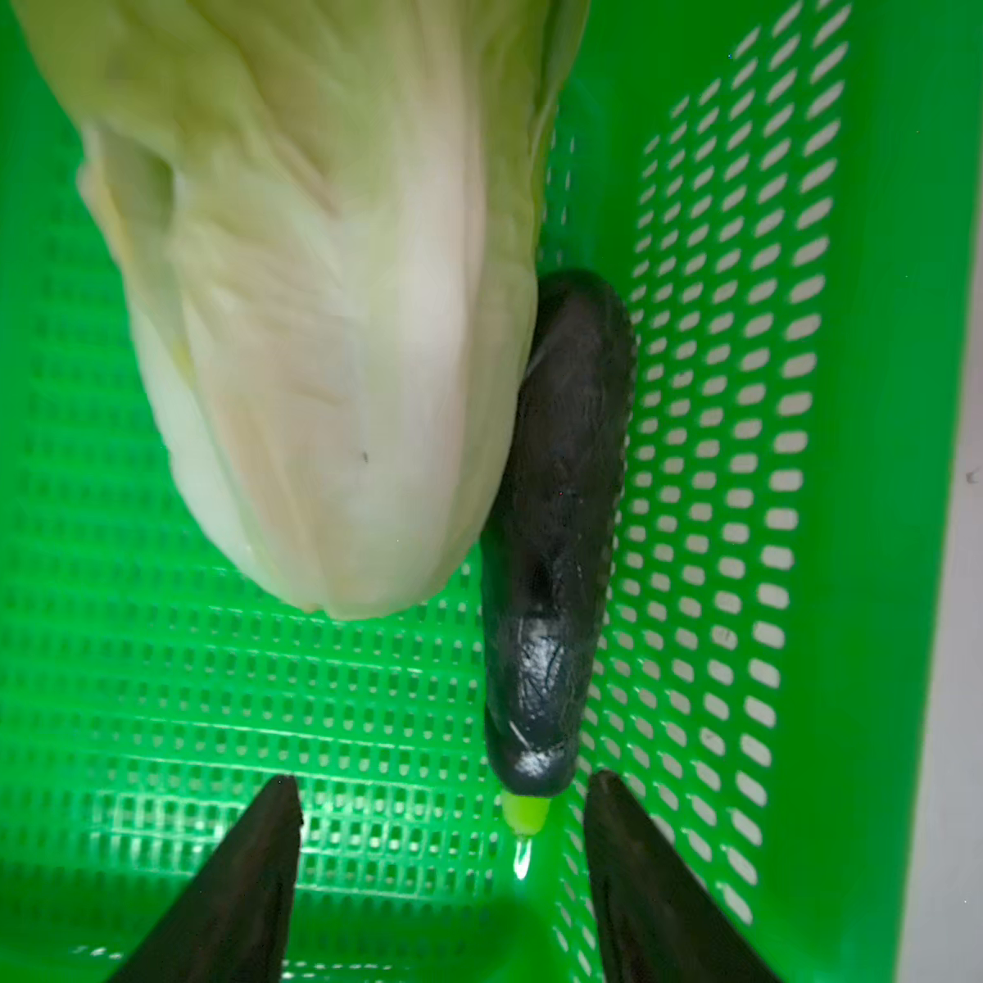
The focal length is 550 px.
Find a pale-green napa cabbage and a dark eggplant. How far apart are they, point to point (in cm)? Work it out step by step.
Pale-green napa cabbage: pixel (313, 172), depth: about 9.1 cm
Dark eggplant: pixel (553, 514), depth: about 15.2 cm
Offset in the image plane: about 7.6 cm
Depth offset = 15.2 - 9.1 = 6.1 cm
Total distance = sqrt(offset in the image plane^2 + depth offset^2) = sqrt(7.6^2 + 6.1^2) = 9.7 cm
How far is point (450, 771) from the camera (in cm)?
18.2
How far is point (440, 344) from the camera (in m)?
0.10
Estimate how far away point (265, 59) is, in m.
0.09
